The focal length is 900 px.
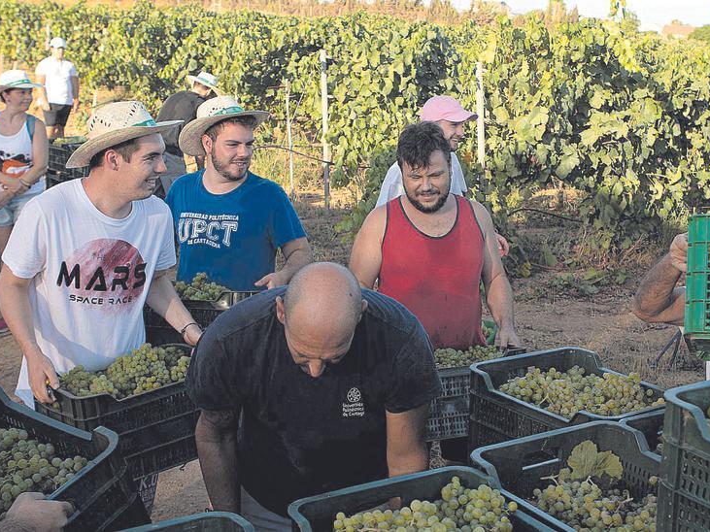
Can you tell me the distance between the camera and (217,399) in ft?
8.91

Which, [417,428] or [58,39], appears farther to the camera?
[58,39]

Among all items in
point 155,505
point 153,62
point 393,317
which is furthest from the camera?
point 153,62

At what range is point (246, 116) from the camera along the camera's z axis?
14.6 ft

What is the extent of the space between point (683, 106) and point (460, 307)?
6.08 meters

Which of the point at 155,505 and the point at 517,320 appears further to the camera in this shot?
the point at 517,320

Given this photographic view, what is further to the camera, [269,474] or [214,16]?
[214,16]

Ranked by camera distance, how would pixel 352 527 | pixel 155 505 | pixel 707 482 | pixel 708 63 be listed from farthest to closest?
pixel 708 63 > pixel 155 505 > pixel 352 527 > pixel 707 482

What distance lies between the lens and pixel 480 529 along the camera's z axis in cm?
214

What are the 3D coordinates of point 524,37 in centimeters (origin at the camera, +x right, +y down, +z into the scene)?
(165, -223, 866)

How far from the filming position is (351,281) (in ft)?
7.94

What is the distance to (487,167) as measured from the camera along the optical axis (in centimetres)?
881

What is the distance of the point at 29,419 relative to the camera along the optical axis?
2.81 metres

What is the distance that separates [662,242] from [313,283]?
767cm

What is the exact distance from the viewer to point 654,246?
9337mm

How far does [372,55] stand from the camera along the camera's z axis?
9912 mm

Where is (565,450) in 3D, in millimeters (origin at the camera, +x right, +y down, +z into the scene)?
(649, 570, 2732)

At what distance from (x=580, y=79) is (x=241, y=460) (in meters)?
6.46

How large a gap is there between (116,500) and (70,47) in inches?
932

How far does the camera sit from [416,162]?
3.76m

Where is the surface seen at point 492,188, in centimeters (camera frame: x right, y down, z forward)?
(137, -77, 888)

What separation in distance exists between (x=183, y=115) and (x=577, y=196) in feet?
15.5

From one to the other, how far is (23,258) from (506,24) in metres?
6.51
